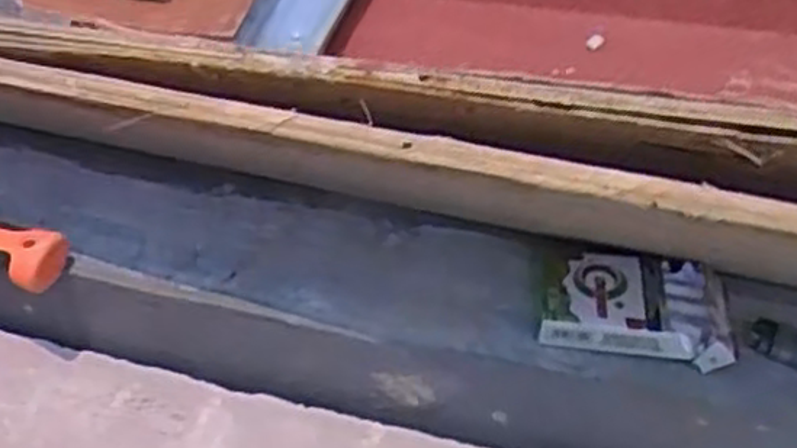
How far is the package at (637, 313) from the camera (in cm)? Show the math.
Endpoints: (543, 299), (731, 326)
Real span ≈ 10.6 cm
Span in the image = √((731 − 543)² + (326 − 299)²) = 190 px
Focal length ≈ 980 px
Distance from the camera = focal length × real span / span in the image = 980 × 10.6 / 190 = 54.7 cm
